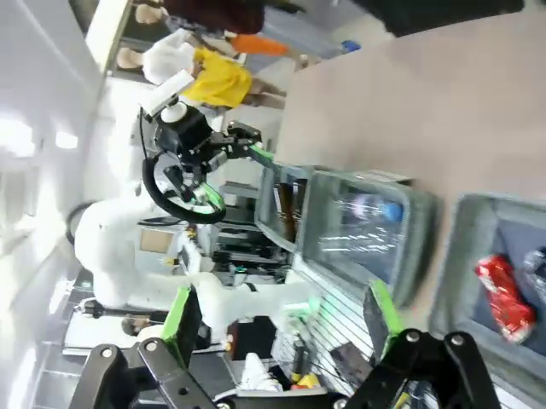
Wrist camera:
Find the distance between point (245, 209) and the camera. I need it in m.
approx. 2.571 m
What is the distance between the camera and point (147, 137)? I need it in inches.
approx. 17.6 in
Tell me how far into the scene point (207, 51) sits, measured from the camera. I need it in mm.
approx. 2305 mm
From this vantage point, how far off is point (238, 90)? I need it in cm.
approx. 234.8 cm
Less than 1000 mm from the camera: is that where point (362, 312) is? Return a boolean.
true
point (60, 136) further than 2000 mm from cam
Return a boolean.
true
